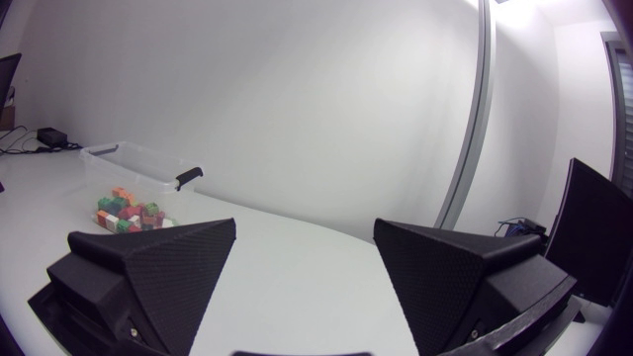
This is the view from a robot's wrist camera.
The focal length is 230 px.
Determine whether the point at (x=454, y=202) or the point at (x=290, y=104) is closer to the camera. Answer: point at (x=454, y=202)
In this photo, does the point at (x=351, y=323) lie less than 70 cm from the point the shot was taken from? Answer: Yep.
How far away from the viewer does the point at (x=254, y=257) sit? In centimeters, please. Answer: 50.2
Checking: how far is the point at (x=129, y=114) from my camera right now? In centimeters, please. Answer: 68.6
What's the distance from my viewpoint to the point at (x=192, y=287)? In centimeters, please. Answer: 6.1
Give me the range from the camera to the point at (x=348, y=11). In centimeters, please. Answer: 67.6
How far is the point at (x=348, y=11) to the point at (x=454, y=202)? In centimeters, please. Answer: 75.5
